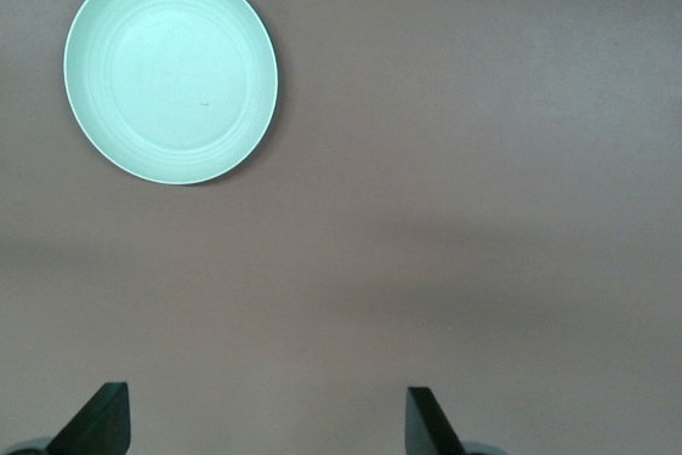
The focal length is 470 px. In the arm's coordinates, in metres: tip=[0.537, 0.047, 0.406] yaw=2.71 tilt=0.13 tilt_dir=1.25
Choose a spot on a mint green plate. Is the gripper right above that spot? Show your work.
Mint green plate: at (171, 70)
Spot straight below the gripper: (285, 193)
Offset right in the image ≈ -0.123 m
Offset up in the image ≈ 0.140 m
Image right, in the arm's axes = (cos(yaw), sin(yaw)) = (cos(2.71), sin(2.71)) = (-0.908, 0.418)
Image up, in the arm's axes = (-sin(yaw), cos(yaw)) = (-0.418, -0.908)
Move = offset right × image right + offset up × image up = -0.123 × (-0.908, 0.418) + 0.140 × (-0.418, -0.908) = (0.053, -0.179) m
Target = tip + move = (0.537, 0.047) + (0.053, -0.179) = (0.590, -0.132) m
Length of the move = √(0.053² + (-0.179)²) = 0.187 m
Lined up (within 0.02 m)? 0.187 ≥ 0.02, so no
